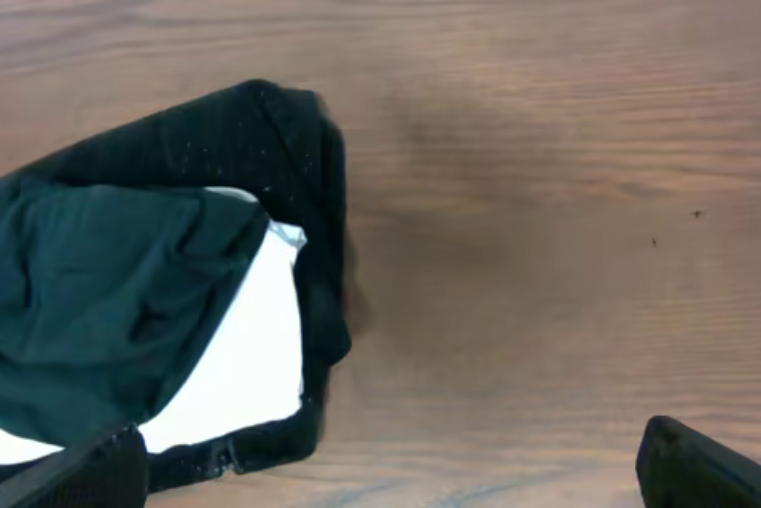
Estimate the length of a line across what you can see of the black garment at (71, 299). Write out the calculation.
Real span ~ 13.3 cm
Endpoints: (3, 428), (131, 188)
Apparent span = sqrt((131 - 3)**2 + (428 - 188)**2) = 272 px
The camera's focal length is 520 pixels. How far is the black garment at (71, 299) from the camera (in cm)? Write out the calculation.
Distance = focal length * real span / apparent span = 520 * 13.3 / 272 = 25.4 cm
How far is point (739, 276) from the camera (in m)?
0.348
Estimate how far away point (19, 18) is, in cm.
52.1
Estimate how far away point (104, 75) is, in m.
0.480
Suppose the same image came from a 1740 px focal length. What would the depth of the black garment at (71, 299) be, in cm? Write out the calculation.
Distance = focal length * real span / apparent span = 1740 * 13.3 / 272 = 85.1 cm
